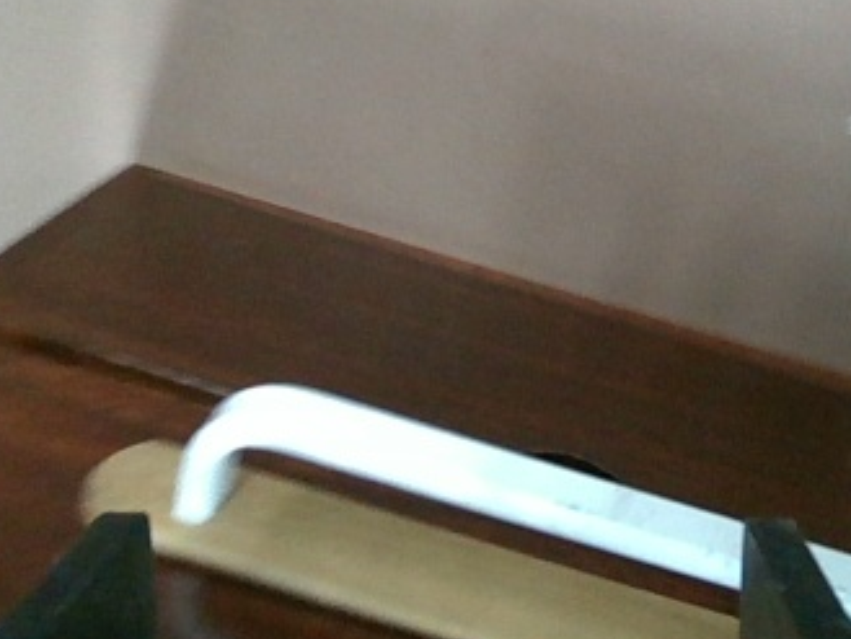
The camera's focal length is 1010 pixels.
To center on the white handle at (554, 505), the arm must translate right.
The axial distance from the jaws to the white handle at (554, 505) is 3.4 cm.
